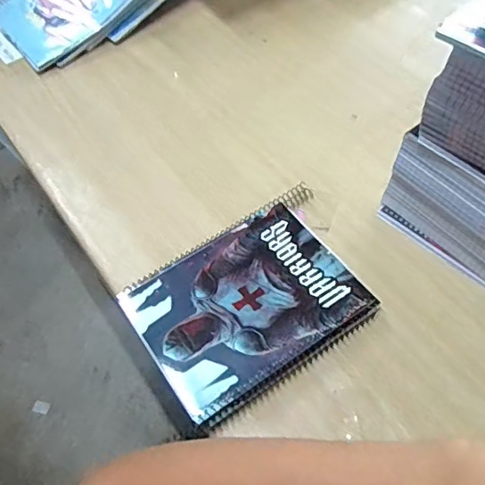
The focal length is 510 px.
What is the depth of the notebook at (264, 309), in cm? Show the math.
Endpoints: (157, 369), (341, 261)
Real span: about 20.6 cm
Span in pixels = sqrt((341 - 157)^2 + (369 - 261)^2) = 213 px
Distance from the camera = focal length * real span / span in pixels = 510 * 20.6 / 213 = 49.3 cm
